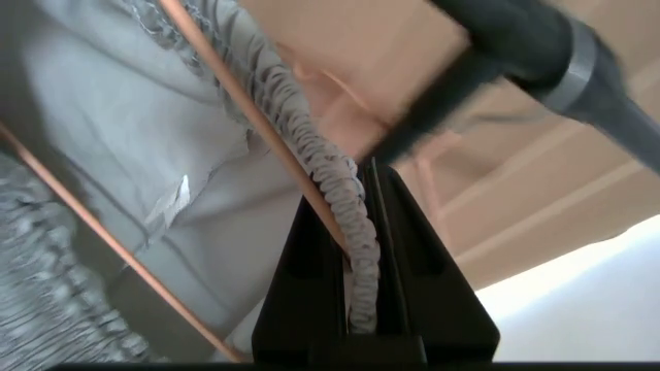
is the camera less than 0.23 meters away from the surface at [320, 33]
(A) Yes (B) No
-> (B)
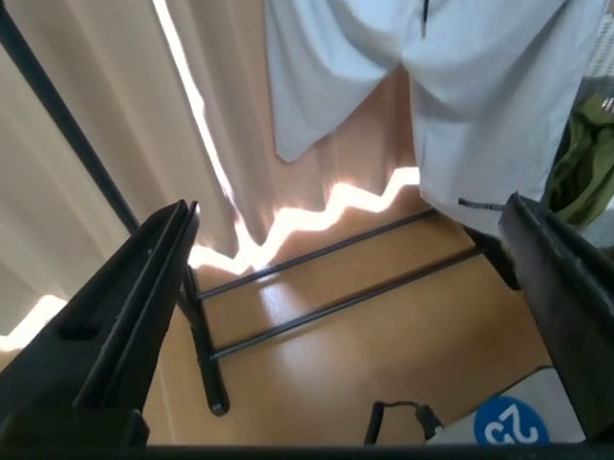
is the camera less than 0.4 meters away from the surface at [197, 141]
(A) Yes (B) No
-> (B)
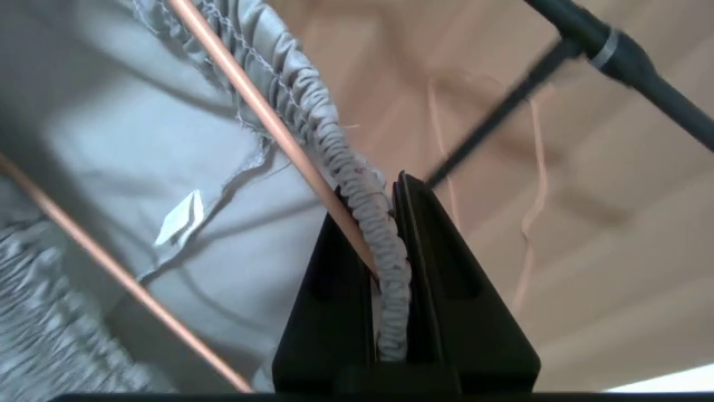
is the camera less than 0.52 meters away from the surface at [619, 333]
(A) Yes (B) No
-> (B)
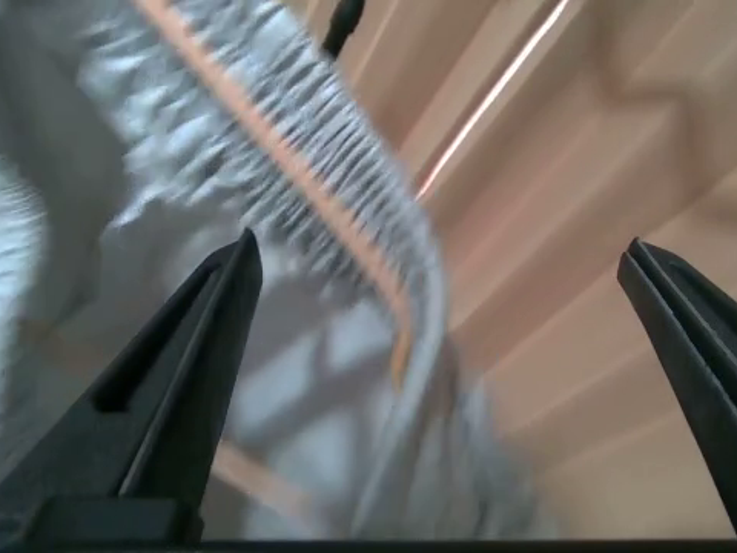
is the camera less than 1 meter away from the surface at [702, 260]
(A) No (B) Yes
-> (B)
